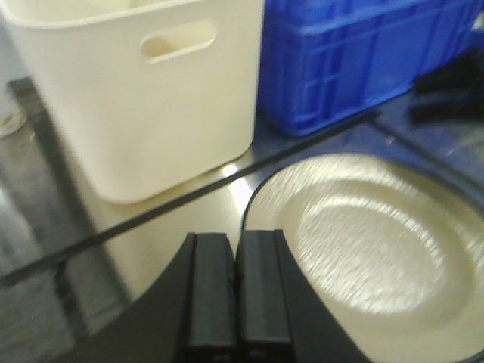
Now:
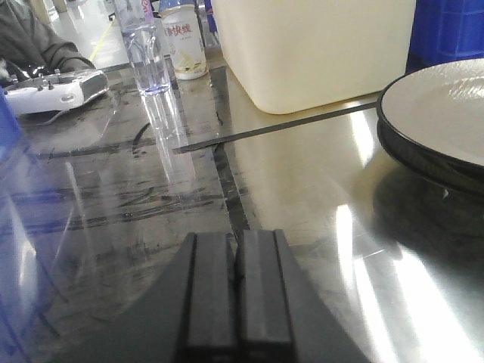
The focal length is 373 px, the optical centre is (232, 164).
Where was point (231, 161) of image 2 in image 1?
[80, 294]
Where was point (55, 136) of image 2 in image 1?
out of view
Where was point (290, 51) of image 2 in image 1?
[134, 146]
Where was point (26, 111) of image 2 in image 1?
out of view
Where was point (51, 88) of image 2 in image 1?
out of view
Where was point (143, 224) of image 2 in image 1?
out of view
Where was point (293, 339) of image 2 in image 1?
on the gripper
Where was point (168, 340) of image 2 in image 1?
on the gripper
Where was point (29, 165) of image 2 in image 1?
out of view
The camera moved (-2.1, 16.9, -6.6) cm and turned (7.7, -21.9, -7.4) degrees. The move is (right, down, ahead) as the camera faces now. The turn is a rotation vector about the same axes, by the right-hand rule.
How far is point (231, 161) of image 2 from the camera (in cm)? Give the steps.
In image 1: (80, 294)
Lens distortion: small
With the camera's turn undone = (80, 294) rotated by (-7.7, 21.9, 7.4) degrees = (209, 328)
Disparity in y = 328 - 161 = 167 px
Pixels from centre = 328 - 164 = 164 px
Depth = (focal length · move down - pixels from centre · move ahead) / disparity = (373 · 16.9 - 164 · (-6.6)) / 167 = (6303.7 - (-1082.4)) / 167 = 7386.1 / 167 = 44.2 cm
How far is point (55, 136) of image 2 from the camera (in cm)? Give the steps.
In image 1: out of view, so can't triangulate
Depth by eye ≈ 58.1 cm
